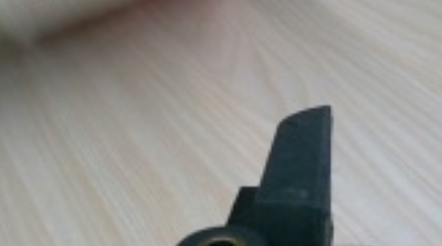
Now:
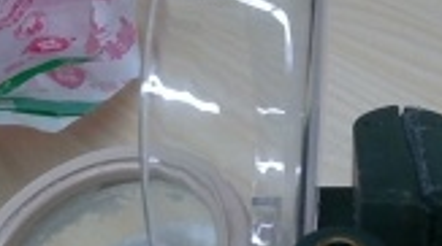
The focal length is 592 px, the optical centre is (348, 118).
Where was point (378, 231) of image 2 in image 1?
on the gripper
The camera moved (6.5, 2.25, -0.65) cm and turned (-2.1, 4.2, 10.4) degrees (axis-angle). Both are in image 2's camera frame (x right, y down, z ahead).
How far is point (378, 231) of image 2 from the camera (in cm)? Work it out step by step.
In image 1: it moves with the camera, so can't triangulate
Depth ≈ 8.1 cm
